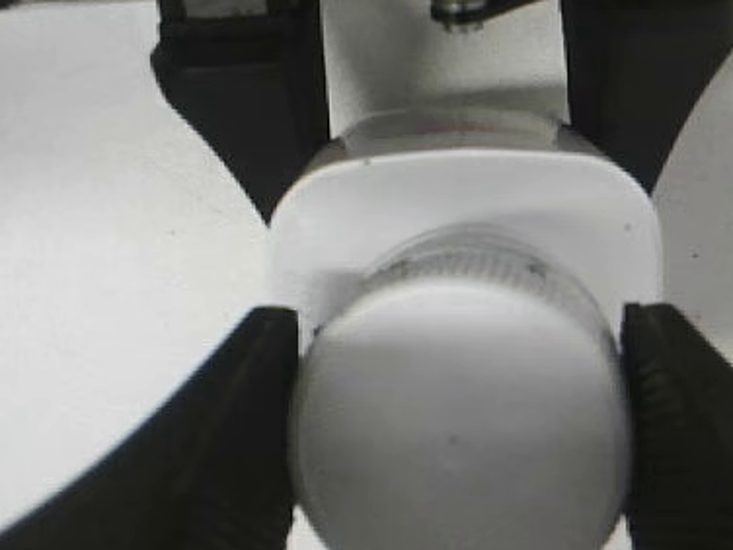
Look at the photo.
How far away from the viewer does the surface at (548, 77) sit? 8.8 in
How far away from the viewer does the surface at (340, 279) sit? 5.2 in
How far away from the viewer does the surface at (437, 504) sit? 4.2 in
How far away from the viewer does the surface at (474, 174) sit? 4.8 in
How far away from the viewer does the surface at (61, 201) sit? 9.9 in
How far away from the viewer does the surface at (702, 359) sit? 3.9 in
